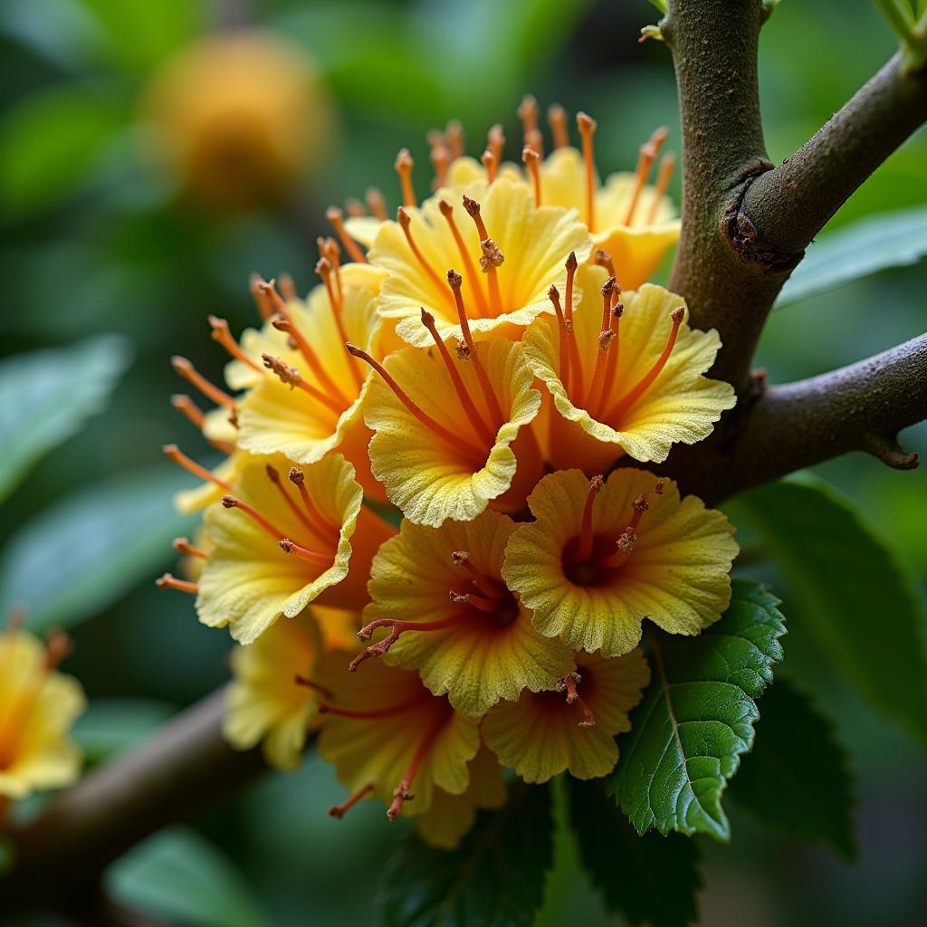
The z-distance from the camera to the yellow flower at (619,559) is 8.5 in.
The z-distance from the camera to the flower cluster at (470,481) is 8.3 in.
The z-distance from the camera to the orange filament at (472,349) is 8.3 in.
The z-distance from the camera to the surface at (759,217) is 7.9 in.
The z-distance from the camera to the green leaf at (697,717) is 8.1 in.
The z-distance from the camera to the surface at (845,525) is 10.0 in.
